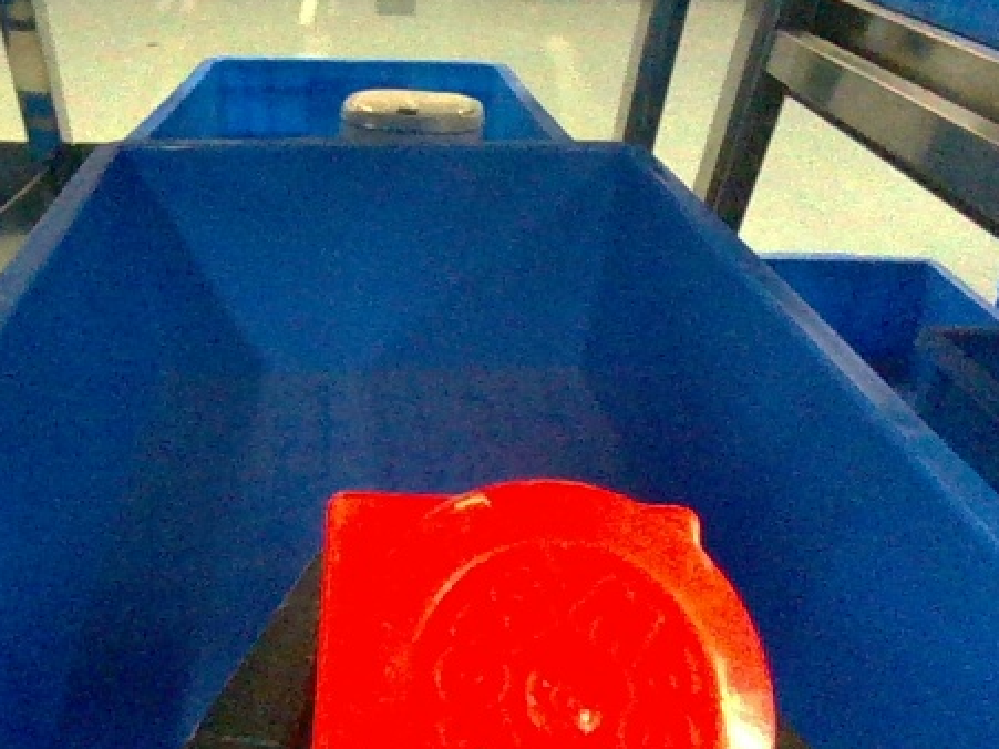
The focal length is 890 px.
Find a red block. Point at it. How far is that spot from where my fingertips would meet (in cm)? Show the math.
Where the fingertips would meet: at (470, 588), depth ≈ 10.1 cm
Red block: at (541, 688), depth ≈ 6.2 cm
Ahead = object depth − fingertip depth = 6.2 − 10.1 = -3.9 cm
Right of the fingertips ≈ 0.1 cm
Down from the fingertips ≈ -0.2 cm
Distance = √(ahead² + right² + down²) = √((-3.9)² + 0.1² + (-0.2)²) = 3.9 cm
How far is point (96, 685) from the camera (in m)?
0.415
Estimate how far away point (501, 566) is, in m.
0.068
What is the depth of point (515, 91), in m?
0.851
